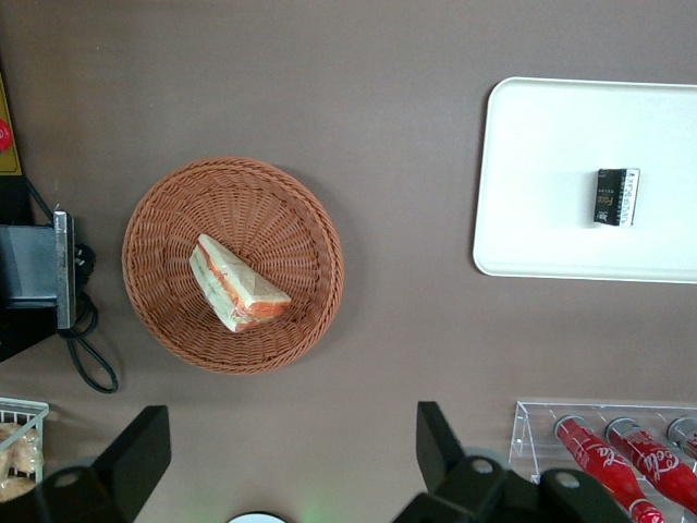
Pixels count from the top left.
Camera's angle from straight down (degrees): 12 deg
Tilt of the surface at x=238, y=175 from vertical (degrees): 30 deg
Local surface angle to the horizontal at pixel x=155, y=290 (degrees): 56 deg
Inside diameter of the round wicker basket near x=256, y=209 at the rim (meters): 0.275 metres
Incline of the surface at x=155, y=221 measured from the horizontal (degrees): 54 deg
